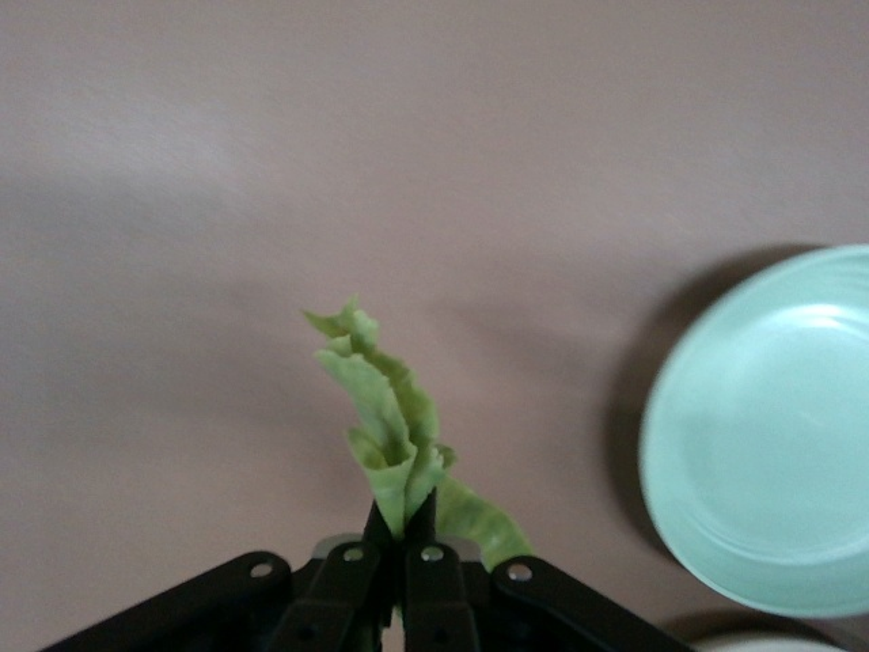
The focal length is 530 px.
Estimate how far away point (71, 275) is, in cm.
27.3
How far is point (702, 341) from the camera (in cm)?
26.4
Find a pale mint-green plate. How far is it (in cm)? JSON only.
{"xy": [755, 442], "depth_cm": 28.2}
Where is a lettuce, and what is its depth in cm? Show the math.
Position in the image: (399, 454)
Endpoints: (363, 470), (438, 419)
Apparent span = √((438 − 363)² + (470 − 419)²) = 91 px
Actual span ≈ 2.5 cm
Distance = focal length × actual span ÷ apparent span = 530 × 2.5 ÷ 91 = 14.6 cm
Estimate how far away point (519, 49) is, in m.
0.251
